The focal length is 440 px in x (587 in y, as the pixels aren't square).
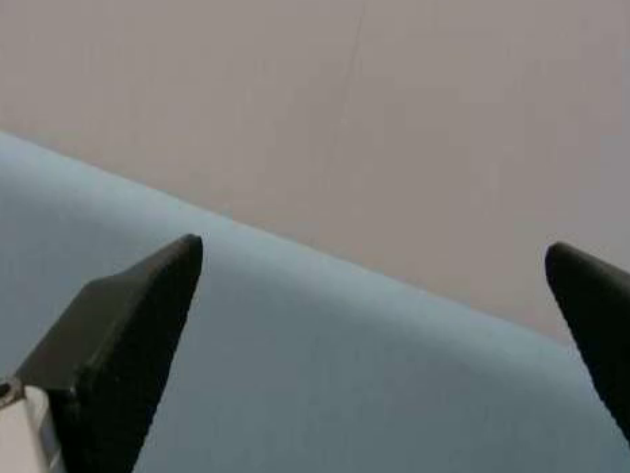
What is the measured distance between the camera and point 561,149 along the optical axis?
67.9cm

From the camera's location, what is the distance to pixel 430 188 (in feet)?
2.22

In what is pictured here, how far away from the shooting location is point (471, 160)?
67.4cm

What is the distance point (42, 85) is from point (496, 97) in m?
0.66

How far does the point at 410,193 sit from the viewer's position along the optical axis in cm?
67.5

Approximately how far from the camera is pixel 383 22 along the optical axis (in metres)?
0.64

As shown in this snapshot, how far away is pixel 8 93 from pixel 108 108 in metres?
0.14

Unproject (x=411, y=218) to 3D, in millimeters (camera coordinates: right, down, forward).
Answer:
(152, -21, 680)

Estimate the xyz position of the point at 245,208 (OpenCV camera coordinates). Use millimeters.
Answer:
(-104, -31, 670)

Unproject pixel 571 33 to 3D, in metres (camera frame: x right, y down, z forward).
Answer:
(0.391, -0.233, 0.652)

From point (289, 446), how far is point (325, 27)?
438 millimetres

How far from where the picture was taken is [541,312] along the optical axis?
70.8cm

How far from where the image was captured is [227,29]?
0.63m

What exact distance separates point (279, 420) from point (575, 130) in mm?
562

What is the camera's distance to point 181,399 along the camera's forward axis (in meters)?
0.55

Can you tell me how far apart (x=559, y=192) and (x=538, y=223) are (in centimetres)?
4.9

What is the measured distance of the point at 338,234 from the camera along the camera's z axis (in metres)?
0.68

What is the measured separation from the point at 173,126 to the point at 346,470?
435mm
